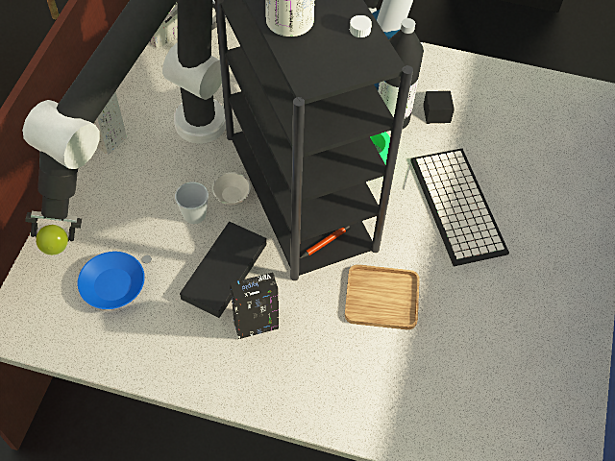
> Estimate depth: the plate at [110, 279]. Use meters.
1.8
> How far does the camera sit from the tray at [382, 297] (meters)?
1.8
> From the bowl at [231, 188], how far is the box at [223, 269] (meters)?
0.2
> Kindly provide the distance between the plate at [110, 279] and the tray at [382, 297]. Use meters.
0.6
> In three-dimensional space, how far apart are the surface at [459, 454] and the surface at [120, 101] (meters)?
1.2
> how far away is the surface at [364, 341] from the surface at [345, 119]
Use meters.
0.5
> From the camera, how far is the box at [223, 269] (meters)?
1.8
